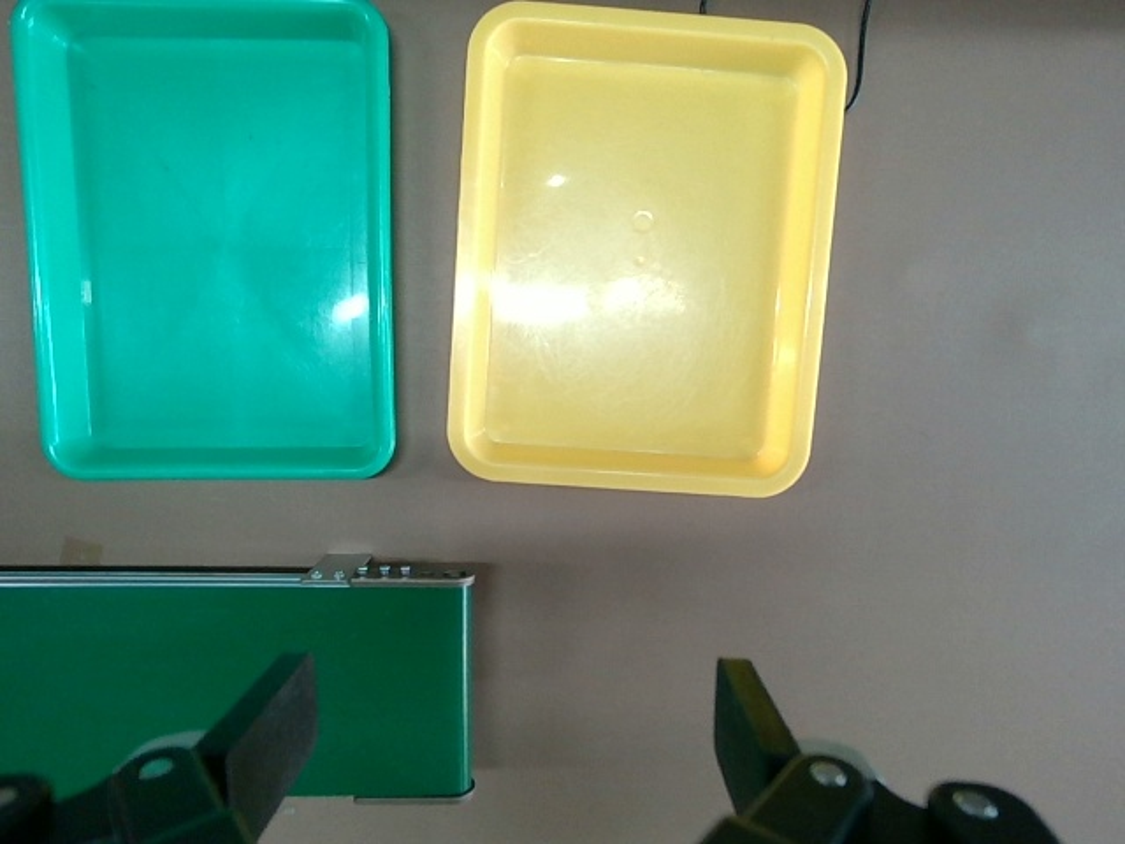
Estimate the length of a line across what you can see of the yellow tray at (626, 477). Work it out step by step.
Physical span ≈ 26.3 cm
Edges: (458, 238), (828, 262)
Apparent span = sqrt((828 - 458)^2 + (262 - 238)^2) = 371 px
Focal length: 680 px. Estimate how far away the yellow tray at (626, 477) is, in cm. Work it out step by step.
Depth = focal length * physical span / apparent span = 680 * 26.3 / 371 = 48.2 cm
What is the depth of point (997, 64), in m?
0.50
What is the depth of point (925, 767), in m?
0.56
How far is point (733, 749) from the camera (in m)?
0.13
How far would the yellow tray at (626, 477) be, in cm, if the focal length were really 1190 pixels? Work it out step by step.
Depth = focal length * physical span / apparent span = 1190 * 26.3 / 371 = 84.4 cm
